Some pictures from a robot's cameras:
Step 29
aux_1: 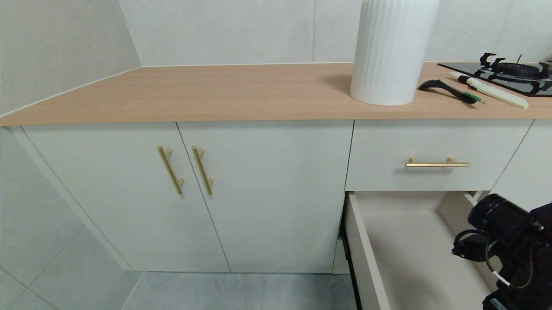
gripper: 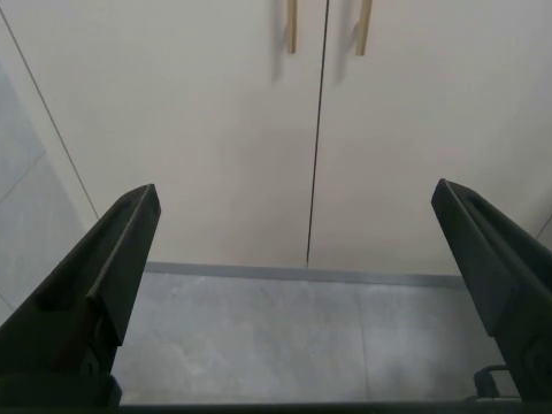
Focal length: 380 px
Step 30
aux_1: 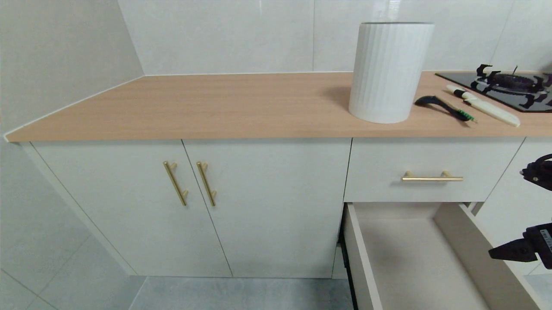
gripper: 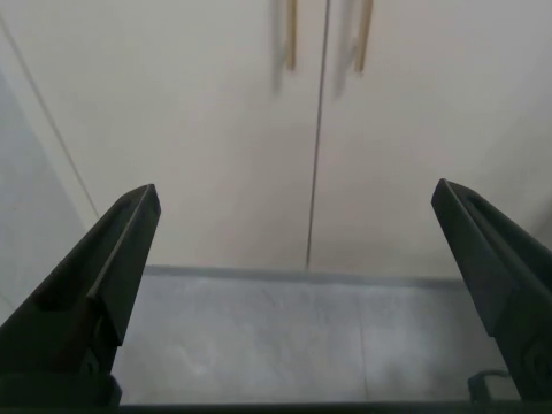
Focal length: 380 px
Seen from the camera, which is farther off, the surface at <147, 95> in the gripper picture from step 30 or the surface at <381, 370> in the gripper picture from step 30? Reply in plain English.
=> The surface at <381, 370> in the gripper picture from step 30, I'd say.
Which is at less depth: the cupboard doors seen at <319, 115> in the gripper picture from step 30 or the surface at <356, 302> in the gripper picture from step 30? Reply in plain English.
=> Closer: the cupboard doors seen at <319, 115> in the gripper picture from step 30
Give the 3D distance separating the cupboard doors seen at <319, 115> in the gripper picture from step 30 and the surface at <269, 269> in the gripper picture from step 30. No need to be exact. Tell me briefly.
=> approx 37 cm
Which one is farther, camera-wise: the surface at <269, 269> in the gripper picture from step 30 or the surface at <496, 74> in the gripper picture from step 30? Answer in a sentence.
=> The surface at <269, 269> in the gripper picture from step 30, it's more distant.
